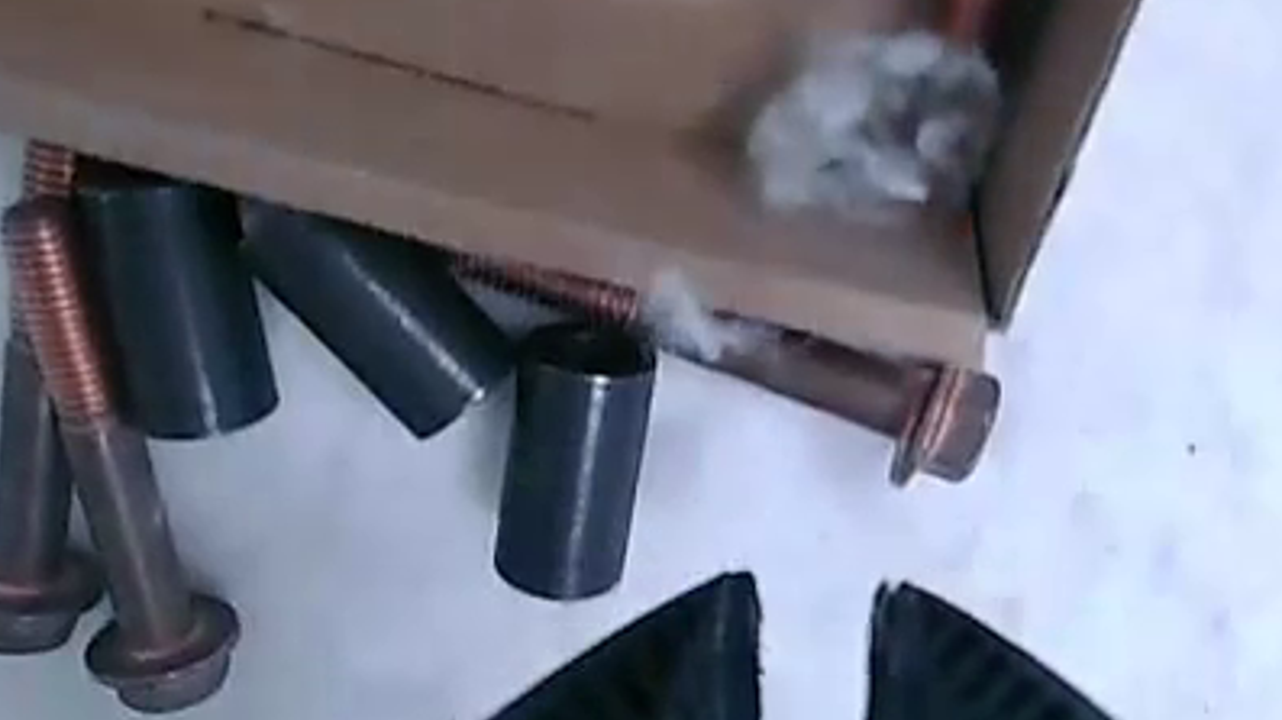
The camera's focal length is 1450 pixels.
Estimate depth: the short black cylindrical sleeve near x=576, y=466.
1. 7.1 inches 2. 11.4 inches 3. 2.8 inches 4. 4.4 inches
1.
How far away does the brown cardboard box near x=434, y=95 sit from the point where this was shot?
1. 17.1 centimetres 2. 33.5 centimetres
1.
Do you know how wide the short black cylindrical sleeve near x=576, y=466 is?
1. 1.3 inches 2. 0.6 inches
2.
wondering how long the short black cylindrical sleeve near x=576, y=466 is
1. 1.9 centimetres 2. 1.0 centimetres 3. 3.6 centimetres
3.
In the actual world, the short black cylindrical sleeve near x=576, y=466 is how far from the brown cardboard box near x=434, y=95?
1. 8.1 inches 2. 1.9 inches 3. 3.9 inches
2.
